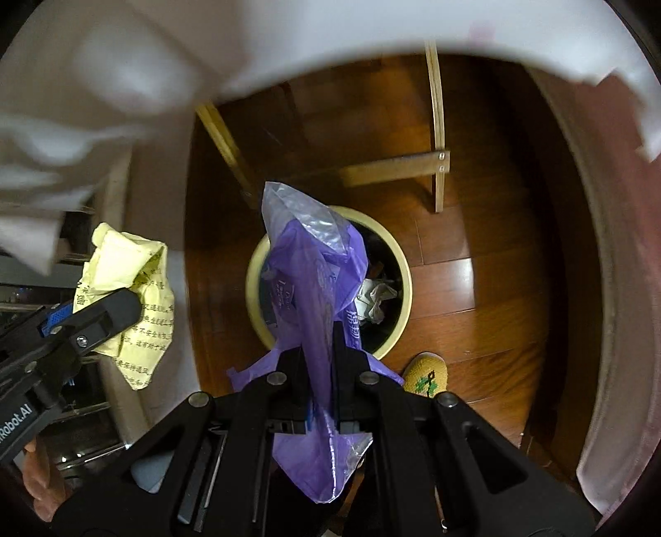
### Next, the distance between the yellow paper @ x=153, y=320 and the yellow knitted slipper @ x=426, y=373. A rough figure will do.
Roughly 57 cm in a straight line.

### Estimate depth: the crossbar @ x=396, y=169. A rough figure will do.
Depth: 43 cm.

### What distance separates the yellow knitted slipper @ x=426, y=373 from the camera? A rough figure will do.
That's 51 cm.

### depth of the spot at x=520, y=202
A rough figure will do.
Depth: 50 cm.

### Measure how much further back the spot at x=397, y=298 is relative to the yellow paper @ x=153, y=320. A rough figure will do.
Around 30 cm, I think.

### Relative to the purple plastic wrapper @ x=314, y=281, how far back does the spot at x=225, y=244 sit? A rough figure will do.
Something like 63 cm.

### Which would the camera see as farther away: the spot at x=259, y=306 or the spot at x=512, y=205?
Farther: the spot at x=512, y=205

